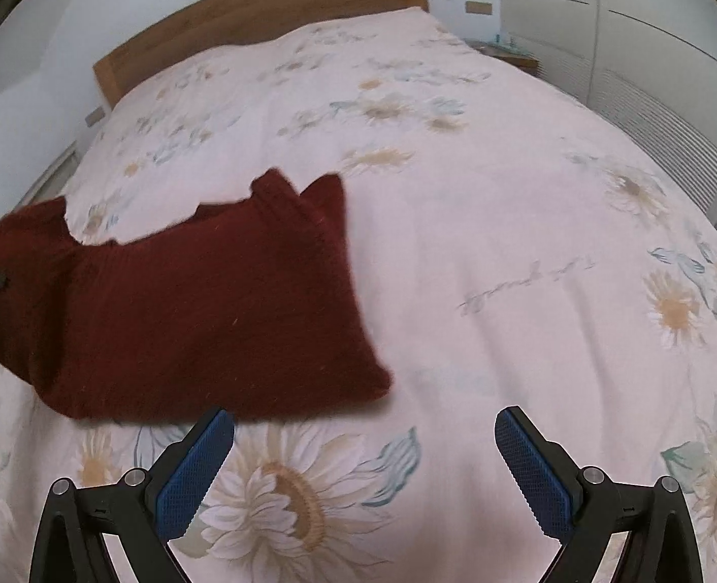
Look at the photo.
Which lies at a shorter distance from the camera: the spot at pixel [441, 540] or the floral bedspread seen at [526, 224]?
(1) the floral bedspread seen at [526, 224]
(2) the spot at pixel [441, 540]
(2)
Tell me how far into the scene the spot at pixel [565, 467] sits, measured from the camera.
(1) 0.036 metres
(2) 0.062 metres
(2)
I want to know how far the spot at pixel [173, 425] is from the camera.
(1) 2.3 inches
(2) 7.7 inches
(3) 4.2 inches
(2)
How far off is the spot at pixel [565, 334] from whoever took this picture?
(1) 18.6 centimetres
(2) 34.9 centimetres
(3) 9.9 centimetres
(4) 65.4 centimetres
(1)
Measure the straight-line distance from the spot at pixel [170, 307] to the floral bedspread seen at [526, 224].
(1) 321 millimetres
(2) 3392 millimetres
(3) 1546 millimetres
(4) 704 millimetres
(1)
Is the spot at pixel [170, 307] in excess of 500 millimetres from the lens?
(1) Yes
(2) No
(2)
